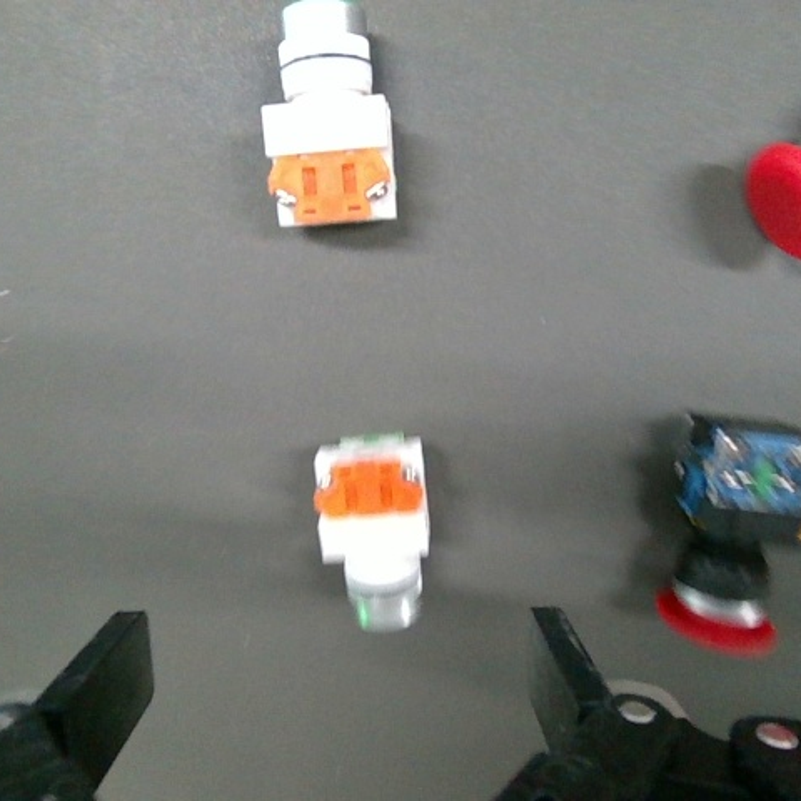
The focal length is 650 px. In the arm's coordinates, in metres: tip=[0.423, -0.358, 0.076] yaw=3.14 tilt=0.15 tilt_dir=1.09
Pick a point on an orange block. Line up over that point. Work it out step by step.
Orange block: at (372, 531)
Going straight down, the gripper lands at: (363, 555)
Gap right in the picture: about 0.004 m
Gap up in the picture: about 0.008 m
Picture right, in the arm's axes = (cos(yaw), sin(yaw)) = (cos(3.14), sin(3.14)) = (-1.000, 0.002)
Picture up, in the arm's axes = (-sin(yaw), cos(yaw)) = (-0.002, -1.000)
Move = gap right * picture right + gap up * picture up = 0.004 * (-1.000, 0.002) + 0.008 * (-0.002, -1.000) = (-0.004, -0.008) m
New position = tip + move = (0.423, -0.358) + (-0.004, -0.008) = (0.419, -0.366) m
Length of the move = sqrt((-0.004)^2 + (-0.008)^2) = 0.009 m
Already lined up (within 0.02 m)? 0.009 < 0.02, so yes
